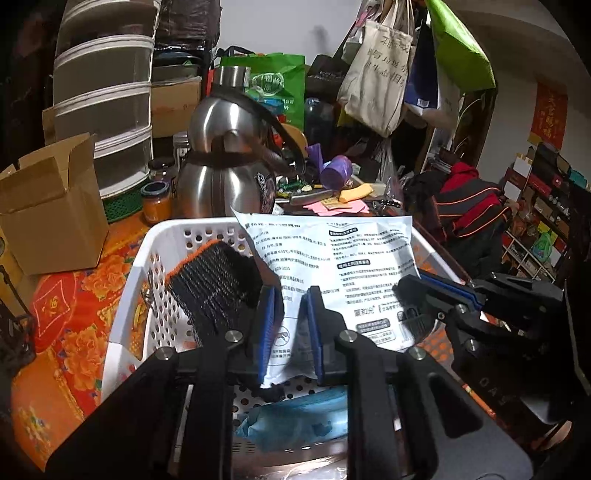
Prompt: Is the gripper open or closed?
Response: The gripper is open, with a gap between its fingers.

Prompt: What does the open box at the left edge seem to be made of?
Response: Brown cardboard

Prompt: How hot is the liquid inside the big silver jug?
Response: Can't tell from the photo

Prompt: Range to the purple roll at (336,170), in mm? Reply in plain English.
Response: In camera coordinates, the purple roll at (336,170) has a depth of 511 mm.

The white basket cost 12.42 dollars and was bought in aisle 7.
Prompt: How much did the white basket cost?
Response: 12.42 dollars

